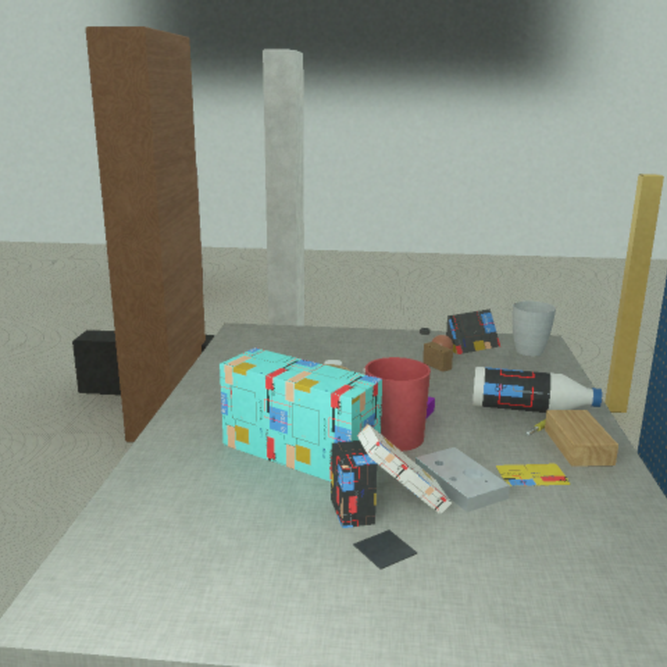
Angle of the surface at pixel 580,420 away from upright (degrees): 90
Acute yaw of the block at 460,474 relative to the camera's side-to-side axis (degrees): 62
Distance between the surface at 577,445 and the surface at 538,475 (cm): 7.1
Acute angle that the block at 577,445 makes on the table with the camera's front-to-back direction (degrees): 3
